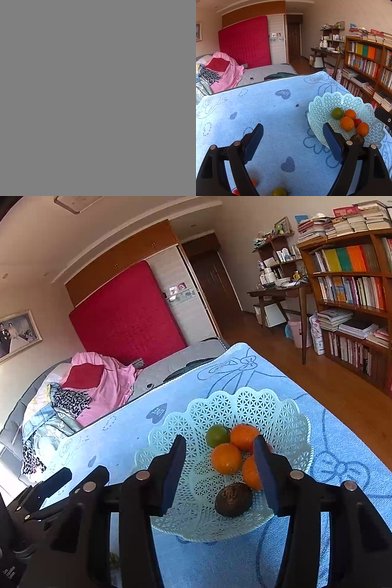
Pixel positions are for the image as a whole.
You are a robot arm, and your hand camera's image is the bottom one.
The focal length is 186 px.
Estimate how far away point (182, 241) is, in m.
3.62
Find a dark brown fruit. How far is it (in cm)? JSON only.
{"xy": [234, 499], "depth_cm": 15.7}
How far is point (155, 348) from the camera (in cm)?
294.2
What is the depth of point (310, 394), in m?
1.29
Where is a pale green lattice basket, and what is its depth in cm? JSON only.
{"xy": [190, 413], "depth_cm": 29.0}
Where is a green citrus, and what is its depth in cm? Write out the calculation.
Pixel: (217, 436)
Edge pixels: (205, 439), (228, 431)
Span in pixels = sqrt((228 - 205)^2 + (439 - 431)^2) = 24 px
Real span ≈ 3.5 cm
Depth = focal length * real span / span in pixels = 186 * 3.5 / 24 = 27.1 cm
